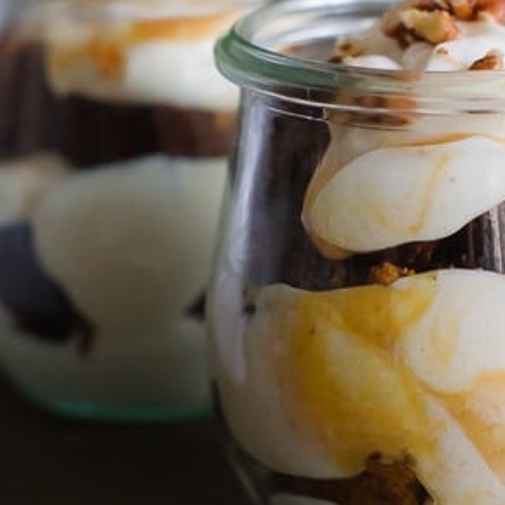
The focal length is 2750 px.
Question: The glass jar rim located at 443,91 and the dessert in jar located at 439,274: distance?
Answer: around 1.1in

Question: What's the depth to the dark cake crumb located at 371,491?
Answer: around 16.4in

